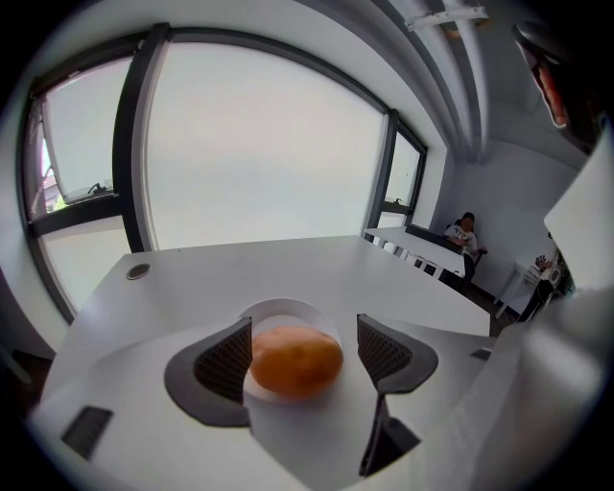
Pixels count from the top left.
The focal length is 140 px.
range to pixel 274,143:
65.6 centimeters
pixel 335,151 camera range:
85.1 centimeters
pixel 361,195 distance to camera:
114.3 centimeters
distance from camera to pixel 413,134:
106.1 centimeters
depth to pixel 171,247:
59.1 centimeters
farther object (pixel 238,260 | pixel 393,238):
Pixel 393,238
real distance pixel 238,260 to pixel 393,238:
82.0 centimeters
